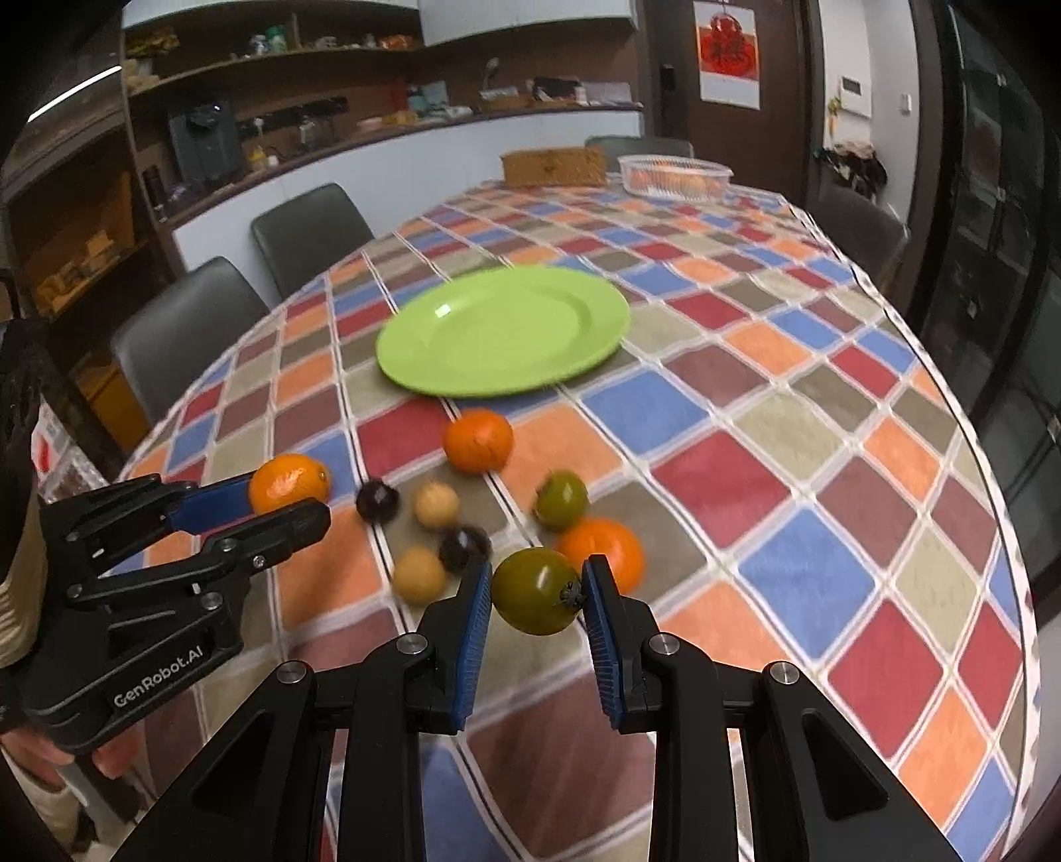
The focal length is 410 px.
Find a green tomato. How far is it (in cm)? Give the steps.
Position in the image: (561, 498)
Edge pixels: (540, 525), (580, 478)
Size in pixels = sqrt((580 - 540)**2 + (525 - 478)**2) = 62 px
Actual size ~ 3.1 cm
Depth = focal length * actual size / size in pixels = 410 * 3.1 / 62 = 20.5 cm
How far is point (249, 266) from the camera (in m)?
0.819
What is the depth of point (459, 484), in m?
0.239
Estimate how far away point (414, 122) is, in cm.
157.1
